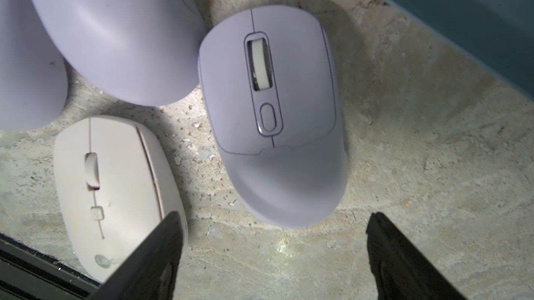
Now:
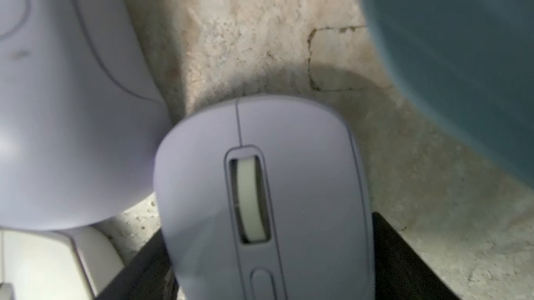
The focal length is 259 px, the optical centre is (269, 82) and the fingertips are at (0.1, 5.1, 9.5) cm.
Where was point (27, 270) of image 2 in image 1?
[106, 144]
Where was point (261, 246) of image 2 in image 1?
[266, 91]
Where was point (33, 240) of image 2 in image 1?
[111, 123]
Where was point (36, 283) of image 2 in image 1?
[112, 154]
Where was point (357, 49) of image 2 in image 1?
out of view
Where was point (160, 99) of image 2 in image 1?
[201, 19]
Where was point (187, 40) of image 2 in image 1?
out of view
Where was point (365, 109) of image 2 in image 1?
[336, 26]
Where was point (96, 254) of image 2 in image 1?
[151, 143]
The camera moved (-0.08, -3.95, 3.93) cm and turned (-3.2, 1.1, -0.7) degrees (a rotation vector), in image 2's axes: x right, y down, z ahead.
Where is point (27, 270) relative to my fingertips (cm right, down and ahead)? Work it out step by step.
Match in image 1: (106, 144)
Lens distortion: small
With the camera's turn undone = (106, 144) rotated by (3.2, -1.1, 0.7) degrees = (100, 128)
Disparity in y = 128 - 270 = -142 px
Pixels from centre = 128 - 82 = 46 px
Depth = (focal length × move down - pixels from centre × move ahead) / disparity = (259 × (-3.95) - 46 × 3.93) / (-142) = (-1023.05 - 180.78) / (-142) = -1203.83 / (-142) = 8.5 cm
Right of the camera ≈ -7.9 cm
Down from the camera ≈ 5.7 cm
Offset = (right, down, depth) - fingertips = (-7.9, 5.7, 8.5) - (0.1, 5.1, 9.5) = (-8.0, 0.6, -1.0) cm
Would closing now pinch that exact spot? no
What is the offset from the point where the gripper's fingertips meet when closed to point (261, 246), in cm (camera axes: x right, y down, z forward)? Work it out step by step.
Match in image 1: (266, 91)
Lens distortion: small
With the camera's turn undone = (266, 91) rotated by (3.2, -1.1, 0.7) degrees = (261, 76)
Disparity in y = 76 - 246 = -170 px
Pixels from centre = 76 - 82 = -6 px
Depth = (focal length × move down - pixels from centre × move ahead) / disparity = (259 × (-3.95) - (-6) × 3.93) / (-170) = (-1023.05 - (-23.58)) / (-170) = -999.47 / (-170) = 5.9 cm
Right of the camera ≈ -0.2 cm
Down from the camera ≈ 3.5 cm
Offset = (right, down, depth) - fingertips = (-0.2, 3.5, 5.9) - (0.1, 5.1, 9.5) = (-0.3, -1.6, -3.6) cm
Would closing now pinch that exact spot? no
